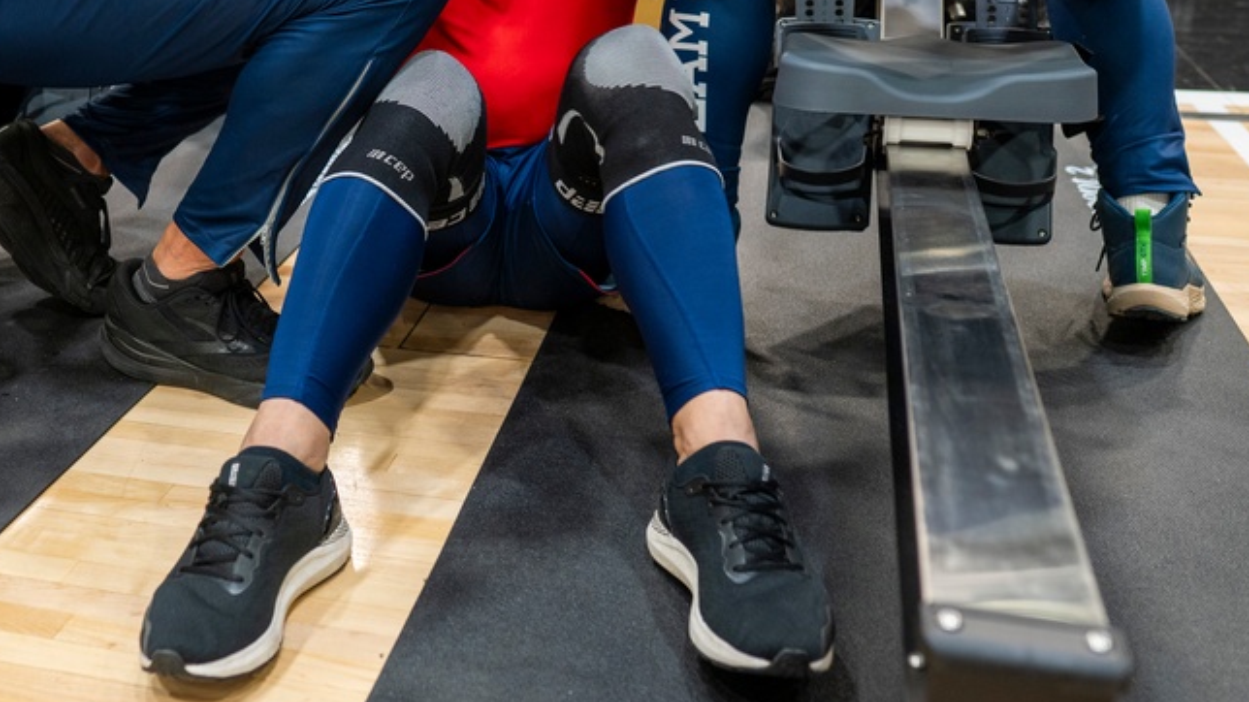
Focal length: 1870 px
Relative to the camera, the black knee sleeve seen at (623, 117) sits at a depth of 1.8 m.
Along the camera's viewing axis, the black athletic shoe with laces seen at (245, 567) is 1.6 m out.
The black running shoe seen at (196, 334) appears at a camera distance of 2.0 m.
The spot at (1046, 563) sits 1.2 m from the camera.
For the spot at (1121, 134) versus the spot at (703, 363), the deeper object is the spot at (1121, 134).
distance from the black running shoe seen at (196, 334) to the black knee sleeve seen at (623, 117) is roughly 0.6 m
